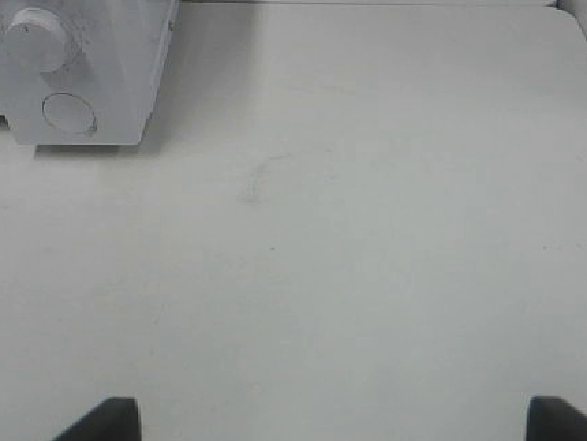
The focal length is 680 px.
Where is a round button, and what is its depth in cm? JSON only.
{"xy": [68, 112], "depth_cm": 49.0}
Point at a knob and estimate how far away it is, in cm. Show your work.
Pixel: (38, 40)
Edges: (19, 60), (60, 19)
Span in pixels = sqrt((60 - 19)^2 + (60 - 19)^2) = 58 px
Physical span: about 3.8 cm
Depth = focal length * physical span / span in pixels = 680 * 3.8 / 58 = 44.6 cm
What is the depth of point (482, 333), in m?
0.431
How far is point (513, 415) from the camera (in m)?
0.394
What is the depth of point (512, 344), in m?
0.426
